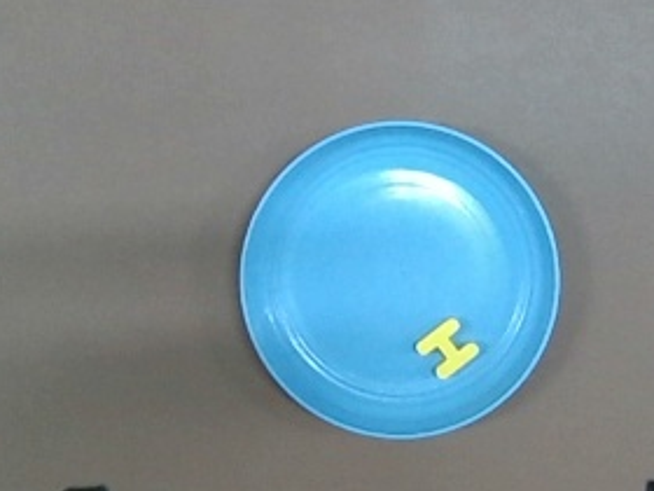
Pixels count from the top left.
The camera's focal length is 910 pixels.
Can you tell if the blue plate at (367, 234) is more than 100 cm away from the camera? (Y/N) Answer: N
Estimate the distance that separates the blue plate at (367, 234) and the spot at pixel (307, 167). Answer: 5.8 cm
does the spot at pixel (433, 445) exceed 40 cm in distance from the camera
(Y/N) Answer: Y
What's the distance to the spot at pixel (307, 167) from the camera position? Answer: 56.3 cm
